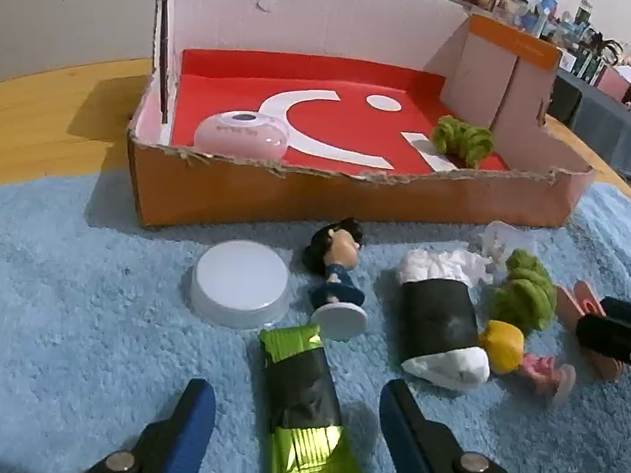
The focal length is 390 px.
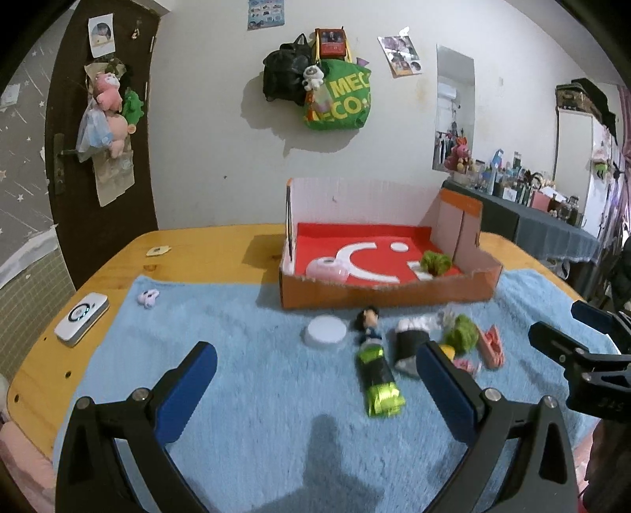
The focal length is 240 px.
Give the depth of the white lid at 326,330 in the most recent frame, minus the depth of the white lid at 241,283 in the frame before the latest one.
0.072 m.
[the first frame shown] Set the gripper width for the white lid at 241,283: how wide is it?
0.037 m.
